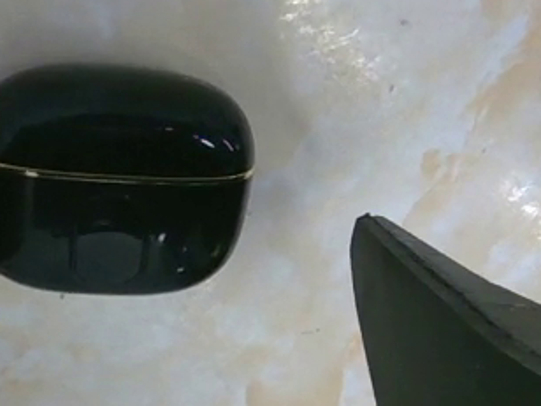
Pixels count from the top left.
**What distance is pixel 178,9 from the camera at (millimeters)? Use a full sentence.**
Pixel 178,9 is at a depth of 142 mm.

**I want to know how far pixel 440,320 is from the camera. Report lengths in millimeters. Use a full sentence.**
From where the picture was taken, pixel 440,320 is about 107 mm away.

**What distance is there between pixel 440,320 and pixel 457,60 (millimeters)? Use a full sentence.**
The real-world distance between pixel 440,320 and pixel 457,60 is approximately 73 mm.

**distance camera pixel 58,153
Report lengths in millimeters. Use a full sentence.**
The camera sees pixel 58,153 at a depth of 130 mm.

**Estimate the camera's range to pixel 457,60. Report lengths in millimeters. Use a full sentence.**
Relative to the camera, pixel 457,60 sits at a depth of 162 mm.

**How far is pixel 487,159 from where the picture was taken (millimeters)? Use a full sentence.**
The distance between the camera and pixel 487,159 comes out to 176 mm.

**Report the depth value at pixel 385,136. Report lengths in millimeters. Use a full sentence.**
Measured from the camera, pixel 385,136 is 167 mm away.

